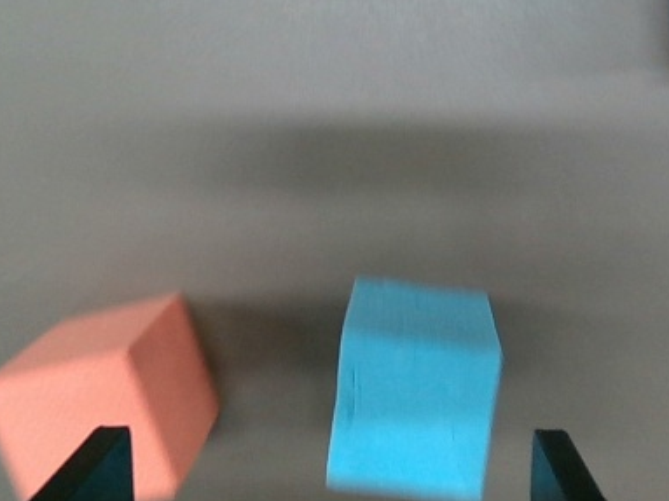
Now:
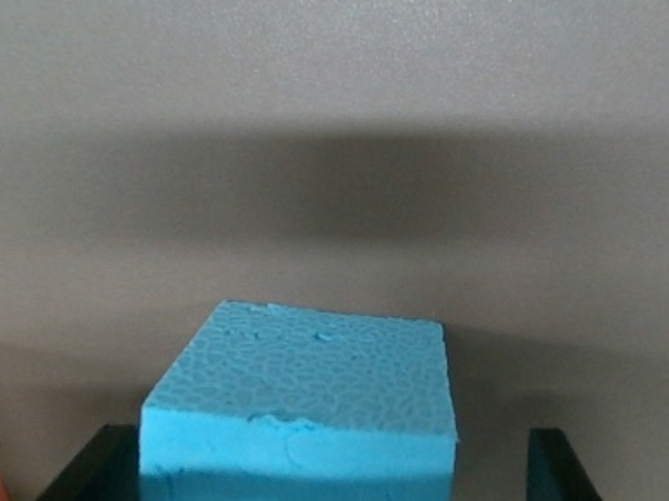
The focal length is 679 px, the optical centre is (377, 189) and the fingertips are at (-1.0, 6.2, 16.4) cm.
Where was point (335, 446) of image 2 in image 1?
[435, 358]
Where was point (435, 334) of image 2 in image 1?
[484, 298]
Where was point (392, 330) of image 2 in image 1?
[459, 295]
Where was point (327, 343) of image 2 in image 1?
[424, 304]
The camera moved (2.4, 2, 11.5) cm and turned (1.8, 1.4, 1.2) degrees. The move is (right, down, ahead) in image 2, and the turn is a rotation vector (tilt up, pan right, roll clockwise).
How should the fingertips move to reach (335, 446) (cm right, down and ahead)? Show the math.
Same point in image 1: (435, 358)
Lens distortion: small
Corrected for the turn = (435, 358) rotated by (-1.8, -1.4, -1.2) degrees = (423, 379)
Parallax in x = 423 - 335 = 88 px
Pixels from centre = 423 - 377 = 46 px
Depth = (focal length * move right - pixels from centre * move ahead) / parallax = (679 * 2.4 - 46 * 11.5) / 88 = (1629.6 - 529) / 88 = 1100.6 / 88 = 12.5 cm
Right of the camera = (x - centre x) * depth / focal length = (335 - 377) * 12.5 / 679 = -0.8 cm
Down from the camera = (y - centre y) * depth / focal length = (446 - 189) * 12.5 / 679 = 4.7 cm
From the fingertips = (right, down, depth) - fingertips = (-0.8, 4.7, 12.5) - (-1.0, 6.2, 16.4) = (0.2, -1.5, -3.9) cm
Between the fingers? no
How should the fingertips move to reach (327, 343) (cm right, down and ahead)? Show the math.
Same point in image 1: (424, 304)
Lens distortion: small
Corrected for the turn = (424, 304) rotated by (-1.8, -1.4, -1.2) degrees = (410, 325)
Parallax in x = 410 - 327 = 83 px
Pixels from centre = 410 - 377 = 33 px
Depth = (focal length * move right - pixels from centre * move ahead) / parallax = (679 * 2.4 - 33 * 11.5) / 83 = (1629.6 - 379.5) / 83 = 1250.1 / 83 = 15.1 cm
Right of the camera = (x - centre x) * depth / focal length = (327 - 377) * 15.1 / 679 = -1.1 cm
Down from the camera = (y - centre y) * depth / focal length = (343 - 189) * 15.1 / 679 = 3.4 cm
From the fingertips = (right, down, depth) - fingertips = (-1.1, 3.4, 15.1) - (-1.0, 6.2, 16.4) = (-0.1, -2.8, -1.3) cm
Between the fingers? no
